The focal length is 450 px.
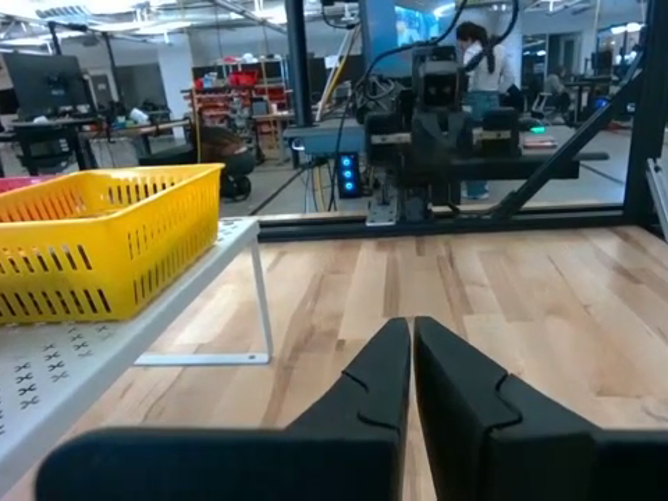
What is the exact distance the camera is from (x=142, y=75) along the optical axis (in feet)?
14.733

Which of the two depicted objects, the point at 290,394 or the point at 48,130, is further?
the point at 48,130

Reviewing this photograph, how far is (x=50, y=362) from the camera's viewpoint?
205 millimetres

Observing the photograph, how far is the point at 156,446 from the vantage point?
3.6cm

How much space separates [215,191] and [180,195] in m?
0.059

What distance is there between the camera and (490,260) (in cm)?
61.5

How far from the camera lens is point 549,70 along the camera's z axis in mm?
3932

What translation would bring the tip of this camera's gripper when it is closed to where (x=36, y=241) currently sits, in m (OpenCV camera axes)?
(-0.150, -0.024, 0.101)

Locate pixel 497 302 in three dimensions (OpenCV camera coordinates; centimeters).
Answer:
(18.6, 5.9, 49.8)

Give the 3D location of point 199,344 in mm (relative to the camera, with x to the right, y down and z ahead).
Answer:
(-140, 99, 484)

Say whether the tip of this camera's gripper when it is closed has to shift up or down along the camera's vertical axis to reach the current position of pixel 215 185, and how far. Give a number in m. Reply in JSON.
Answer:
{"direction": "up", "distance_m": 0.066}

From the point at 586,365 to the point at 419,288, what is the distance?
22.1 cm

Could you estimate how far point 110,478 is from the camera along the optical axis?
0.120ft

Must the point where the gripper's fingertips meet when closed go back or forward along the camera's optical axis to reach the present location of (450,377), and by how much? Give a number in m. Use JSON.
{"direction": "back", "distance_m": 0.035}

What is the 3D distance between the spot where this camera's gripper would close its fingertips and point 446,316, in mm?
389

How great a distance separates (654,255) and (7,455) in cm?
68.6

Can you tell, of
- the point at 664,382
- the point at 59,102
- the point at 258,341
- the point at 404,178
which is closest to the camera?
the point at 664,382

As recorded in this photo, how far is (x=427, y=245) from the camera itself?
0.695 metres

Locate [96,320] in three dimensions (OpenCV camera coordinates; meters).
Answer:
(-0.117, 0.035, 0.232)

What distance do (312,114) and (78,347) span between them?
3.749ft

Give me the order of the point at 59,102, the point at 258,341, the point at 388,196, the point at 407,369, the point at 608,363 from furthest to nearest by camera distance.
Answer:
the point at 59,102
the point at 388,196
the point at 258,341
the point at 608,363
the point at 407,369

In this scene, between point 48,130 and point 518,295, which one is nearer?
point 518,295

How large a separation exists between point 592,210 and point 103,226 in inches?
29.84

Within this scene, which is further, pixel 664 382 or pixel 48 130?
pixel 48 130

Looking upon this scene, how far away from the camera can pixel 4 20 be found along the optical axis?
4169 millimetres

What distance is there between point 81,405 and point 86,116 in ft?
16.295

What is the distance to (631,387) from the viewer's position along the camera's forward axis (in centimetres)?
34.0
